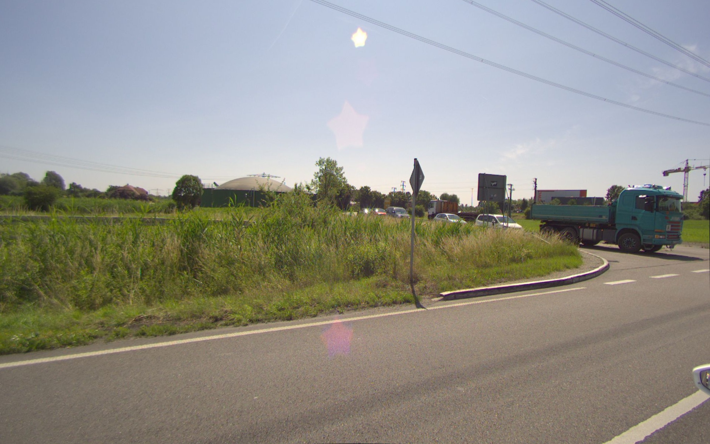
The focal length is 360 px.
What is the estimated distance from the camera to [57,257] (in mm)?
6665

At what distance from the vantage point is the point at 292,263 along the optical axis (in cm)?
883

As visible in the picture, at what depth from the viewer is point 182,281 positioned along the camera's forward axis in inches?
274

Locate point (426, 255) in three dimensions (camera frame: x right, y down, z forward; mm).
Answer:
(2193, 949, 11562)

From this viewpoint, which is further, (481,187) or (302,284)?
(481,187)

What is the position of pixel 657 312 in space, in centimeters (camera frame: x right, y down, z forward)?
(525, 147, 638)

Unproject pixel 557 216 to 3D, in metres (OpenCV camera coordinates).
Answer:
(12.63, -0.50, 23.00)

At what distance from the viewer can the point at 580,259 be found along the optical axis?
1356 cm

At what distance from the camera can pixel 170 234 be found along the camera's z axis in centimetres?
773

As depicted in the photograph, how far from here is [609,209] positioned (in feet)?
67.7

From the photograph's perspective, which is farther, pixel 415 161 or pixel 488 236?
pixel 488 236

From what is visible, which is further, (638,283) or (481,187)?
(481,187)

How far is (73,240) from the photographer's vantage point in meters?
6.96

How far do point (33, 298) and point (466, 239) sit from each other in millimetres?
10873

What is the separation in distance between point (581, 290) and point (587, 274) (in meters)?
3.02

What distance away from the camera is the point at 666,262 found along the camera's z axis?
47.2 feet

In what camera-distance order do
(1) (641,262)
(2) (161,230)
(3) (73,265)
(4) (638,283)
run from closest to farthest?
(3) (73,265) → (2) (161,230) → (4) (638,283) → (1) (641,262)

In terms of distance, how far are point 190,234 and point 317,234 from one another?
10.8ft

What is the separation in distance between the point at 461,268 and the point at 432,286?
179 cm

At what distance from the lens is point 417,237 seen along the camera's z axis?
12351 millimetres

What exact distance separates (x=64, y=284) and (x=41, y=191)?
74099mm

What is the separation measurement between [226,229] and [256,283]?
5.63ft

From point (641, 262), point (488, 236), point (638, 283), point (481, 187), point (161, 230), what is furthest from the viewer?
point (481, 187)
